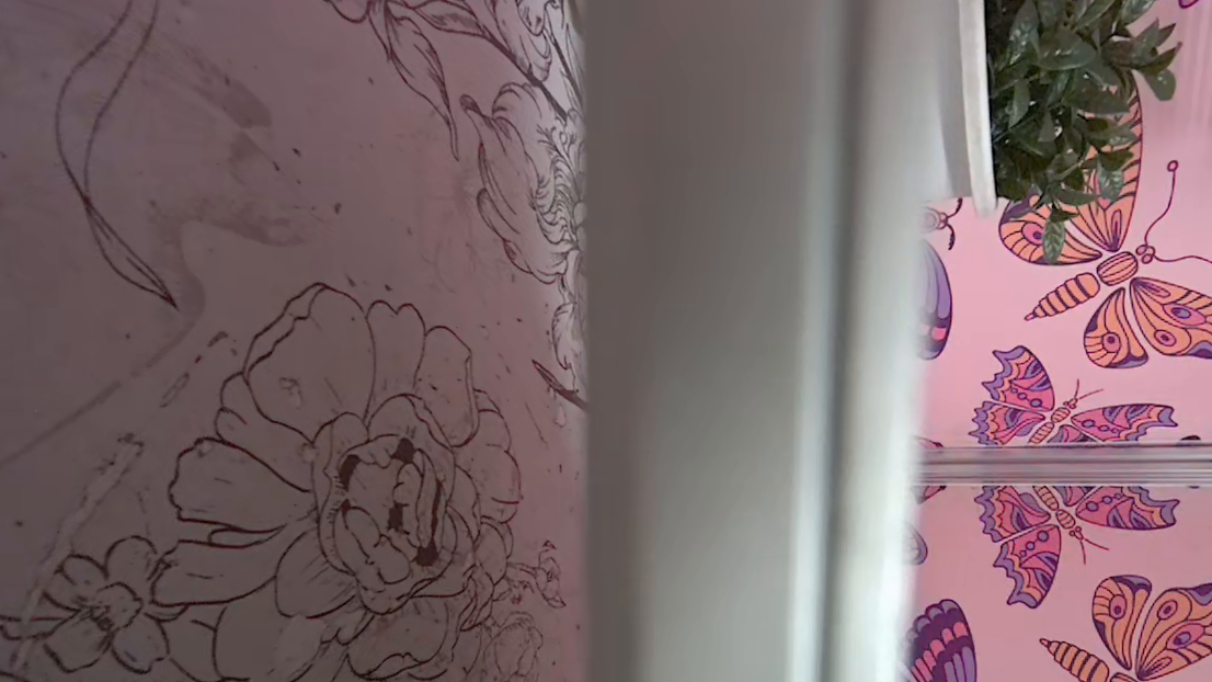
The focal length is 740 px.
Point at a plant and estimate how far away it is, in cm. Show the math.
Position in the image: (1065, 53)
Edge pixels: (988, 73), (1169, 64)
Apparent size = sqrt((1169 - 988)^2 + (73 - 64)^2) = 181 px
True size ≈ 7.8 cm
Depth = focal length * true size / apparent size = 740 * 7.8 / 181 = 31.9 cm
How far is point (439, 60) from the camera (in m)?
0.22
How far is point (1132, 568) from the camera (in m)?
0.80
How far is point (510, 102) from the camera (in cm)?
24.6
